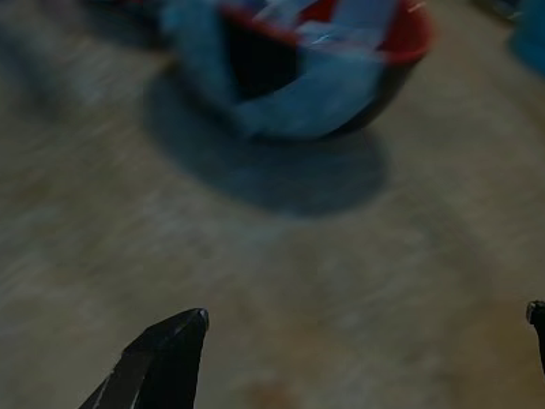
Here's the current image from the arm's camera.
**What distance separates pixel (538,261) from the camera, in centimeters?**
approx. 30.6 centimeters

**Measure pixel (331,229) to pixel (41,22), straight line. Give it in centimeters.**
approx. 19.5 centimeters

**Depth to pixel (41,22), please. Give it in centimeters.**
approx. 31.7 centimeters

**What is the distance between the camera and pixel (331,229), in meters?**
approx. 0.271 meters

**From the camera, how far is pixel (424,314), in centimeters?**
approx. 24.8 centimeters

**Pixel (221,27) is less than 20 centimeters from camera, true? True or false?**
false

